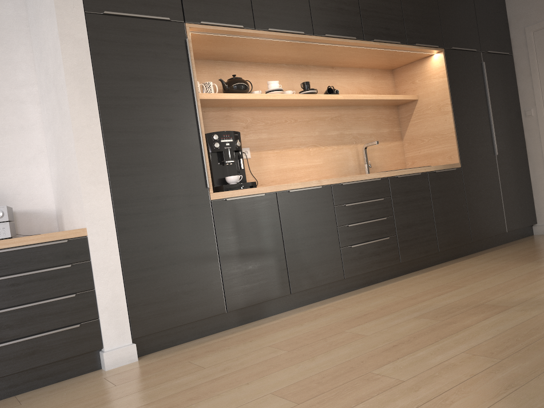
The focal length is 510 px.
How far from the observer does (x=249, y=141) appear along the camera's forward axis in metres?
4.00

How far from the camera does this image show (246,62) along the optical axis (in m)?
4.04

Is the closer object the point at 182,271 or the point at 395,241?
the point at 182,271

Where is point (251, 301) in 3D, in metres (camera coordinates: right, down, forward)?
(-0.13, 0.62, 3.20)

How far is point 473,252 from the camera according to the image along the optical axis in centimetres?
471

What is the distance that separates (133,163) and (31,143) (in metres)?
0.75

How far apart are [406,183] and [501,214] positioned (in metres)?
1.40

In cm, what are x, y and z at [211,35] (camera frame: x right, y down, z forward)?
(-39, -110, 331)

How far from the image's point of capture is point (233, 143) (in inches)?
132

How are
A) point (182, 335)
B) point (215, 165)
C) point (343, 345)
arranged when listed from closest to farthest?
point (343, 345) < point (182, 335) < point (215, 165)

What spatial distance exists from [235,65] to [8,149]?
178 cm

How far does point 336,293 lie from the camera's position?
12.1ft

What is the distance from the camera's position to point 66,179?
112 inches

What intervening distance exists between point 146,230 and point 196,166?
50 cm

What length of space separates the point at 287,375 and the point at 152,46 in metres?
1.97

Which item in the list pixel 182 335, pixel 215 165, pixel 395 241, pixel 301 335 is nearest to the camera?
pixel 301 335

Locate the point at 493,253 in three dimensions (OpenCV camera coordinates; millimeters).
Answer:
(1976, 444, 4542)

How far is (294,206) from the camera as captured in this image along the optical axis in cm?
346

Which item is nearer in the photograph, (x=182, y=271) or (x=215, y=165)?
(x=182, y=271)

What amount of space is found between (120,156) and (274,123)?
1671mm

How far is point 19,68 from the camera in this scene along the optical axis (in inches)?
121

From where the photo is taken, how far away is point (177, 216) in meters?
2.95

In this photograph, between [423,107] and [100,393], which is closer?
[100,393]
